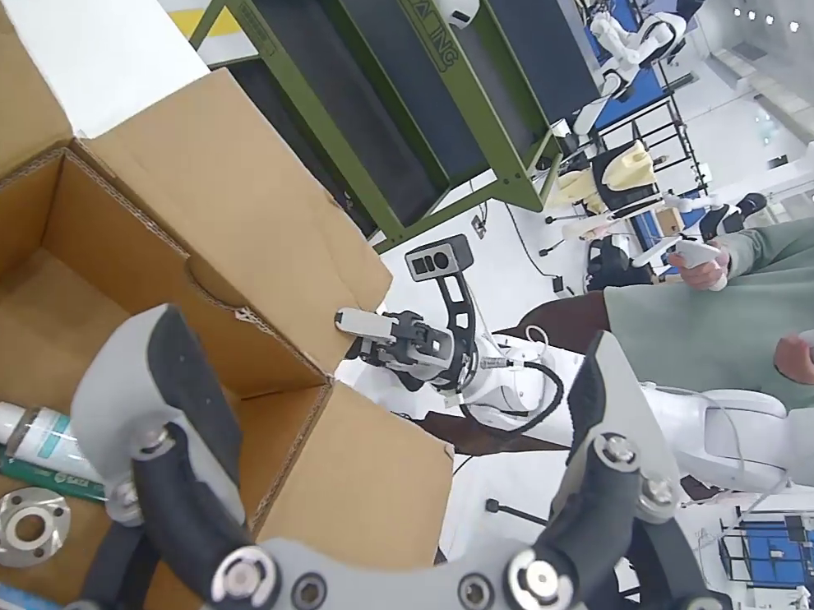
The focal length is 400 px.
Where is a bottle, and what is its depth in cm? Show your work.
Pixel: (37, 437)
Endpoints: (18, 459), (36, 408)
Size in pixels = sqrt((36 - 18)^2 + (459 - 408)^2) = 54 px
Real size ≈ 3.7 cm
Distance = focal length * real size / size in pixels = 400 * 3.7 / 54 = 27.4 cm
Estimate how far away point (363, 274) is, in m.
0.362
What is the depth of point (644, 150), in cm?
213.8
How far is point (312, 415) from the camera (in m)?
0.299
